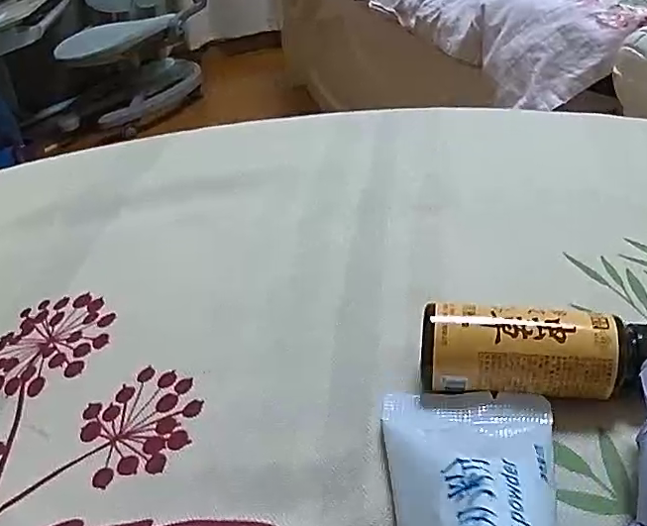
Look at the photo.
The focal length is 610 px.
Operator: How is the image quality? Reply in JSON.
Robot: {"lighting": "adequate indoor light", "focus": "slightly soft"}
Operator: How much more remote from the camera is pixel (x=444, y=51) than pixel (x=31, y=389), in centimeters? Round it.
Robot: 49
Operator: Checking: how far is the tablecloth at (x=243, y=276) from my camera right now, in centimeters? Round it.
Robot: 22
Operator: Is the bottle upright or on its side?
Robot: The bottle is lying on its side.
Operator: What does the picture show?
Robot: A small dark bottle with a yellow-orange label and a pale packet with blue writing lie on a pale, plant-patterned tablecloth, with a chair and some bedding in the background.
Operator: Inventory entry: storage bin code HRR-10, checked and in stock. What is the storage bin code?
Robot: The storage bin code is HRR-10.
